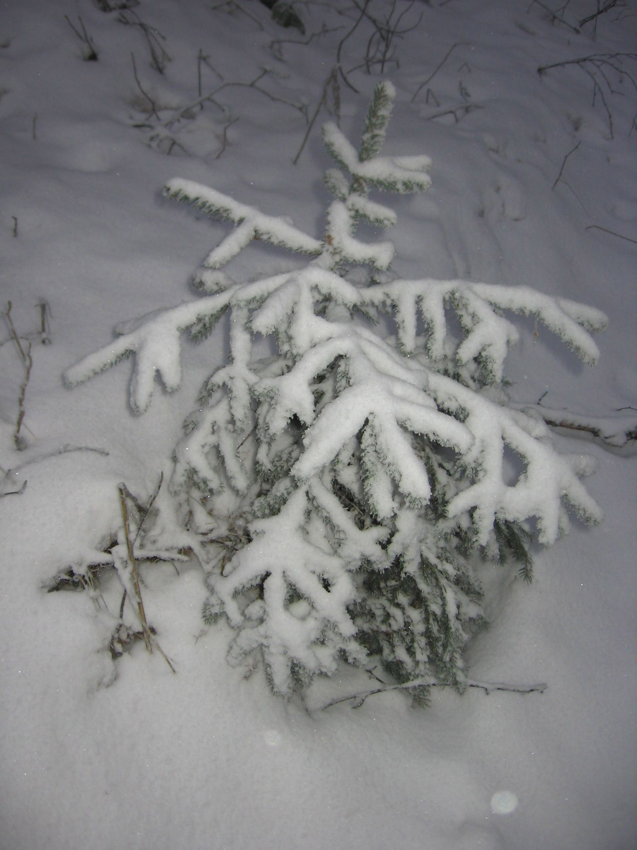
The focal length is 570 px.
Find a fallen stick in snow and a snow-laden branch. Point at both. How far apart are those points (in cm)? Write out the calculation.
Fallen stick in snow: at (434, 684), depth ≈ 86.5 cm
Snow-laden branch: at (481, 317), depth ≈ 76.9 cm
Difference in the image plane ≈ 54.0 cm
Depth difference = 86.5 − 76.9 = 9.6 cm
Distance = √(difference in the image plane² + depth difference²) = √(54.0² + 9.6²) = 54.8 cm
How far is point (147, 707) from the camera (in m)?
0.79
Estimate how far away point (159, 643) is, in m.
0.83
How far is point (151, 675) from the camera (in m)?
0.81
